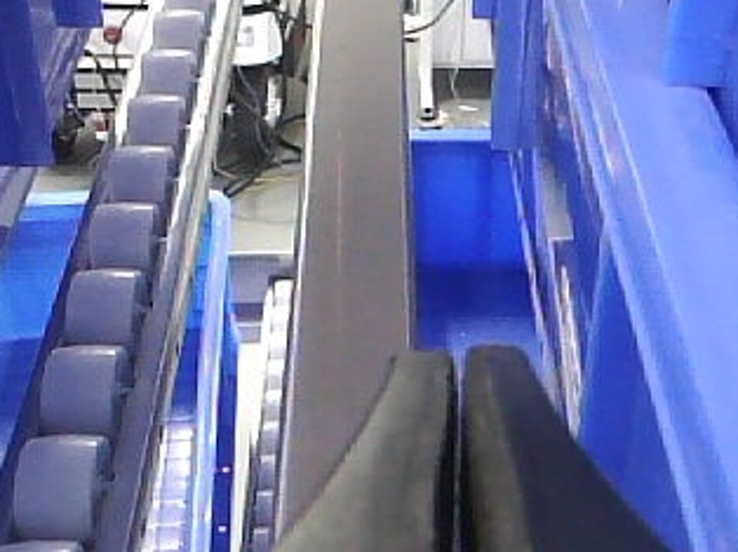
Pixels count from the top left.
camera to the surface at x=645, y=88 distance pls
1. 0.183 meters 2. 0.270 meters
1

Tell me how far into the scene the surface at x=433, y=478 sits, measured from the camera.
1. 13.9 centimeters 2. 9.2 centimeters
2

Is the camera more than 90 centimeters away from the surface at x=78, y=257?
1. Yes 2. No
2

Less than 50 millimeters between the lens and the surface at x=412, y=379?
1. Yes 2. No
2

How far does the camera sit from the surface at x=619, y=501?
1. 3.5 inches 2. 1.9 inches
1

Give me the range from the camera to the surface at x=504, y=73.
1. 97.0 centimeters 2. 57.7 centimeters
2

